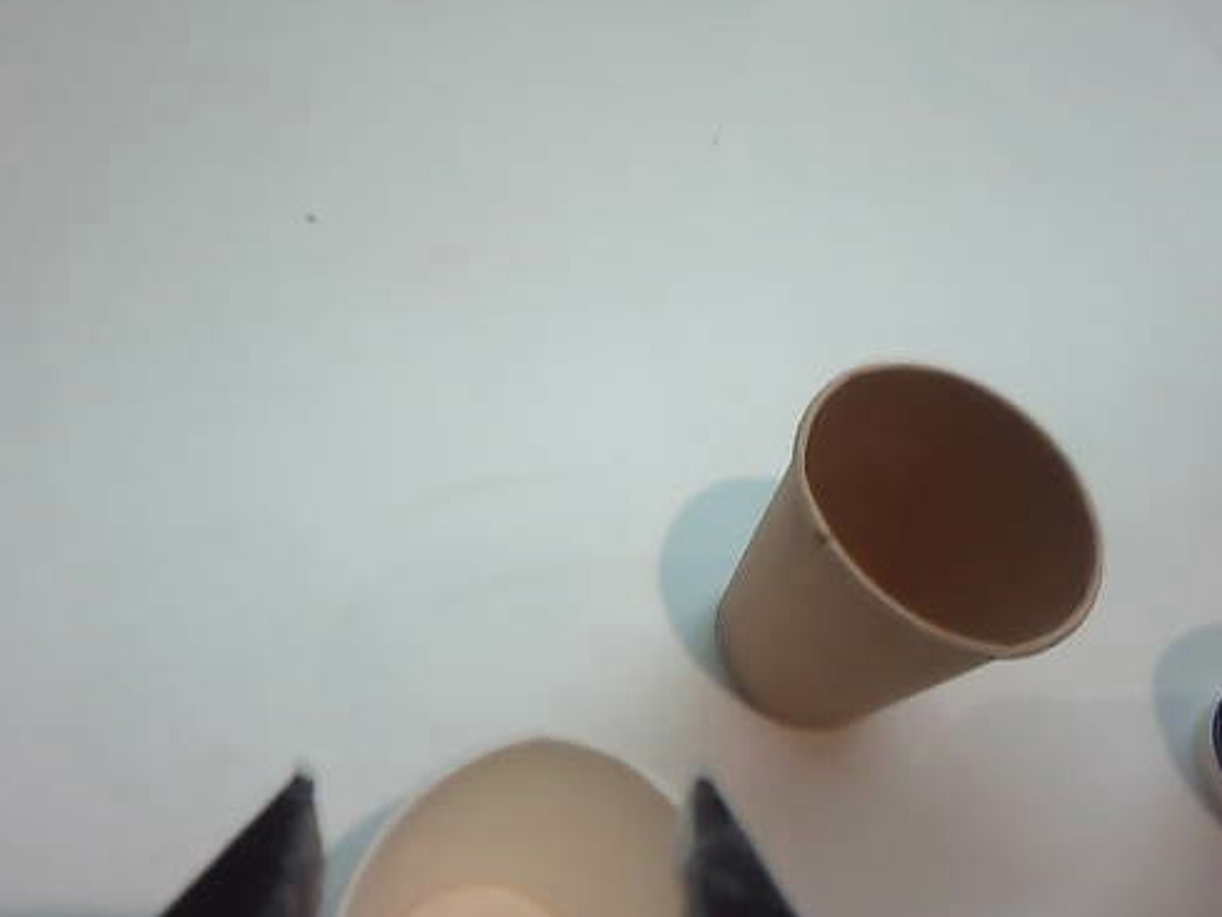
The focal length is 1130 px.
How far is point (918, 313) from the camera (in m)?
0.43
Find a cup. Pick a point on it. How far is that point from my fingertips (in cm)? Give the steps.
Where the fingertips would meet: at (500, 822), depth ≈ 9.5 cm
Cup: at (925, 545), depth ≈ 31.7 cm
Ahead = object depth − fingertip depth = 31.7 − 9.5 = 22.2 cm
Right of the fingertips ≈ 9.7 cm
Down from the fingertips ≈ 1.2 cm
Total distance = √(ahead² + right² + down²) = √(22.2² + 9.7² + 1.2²) = 24.3 cm
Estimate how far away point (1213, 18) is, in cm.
60.9
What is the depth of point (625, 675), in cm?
31.9
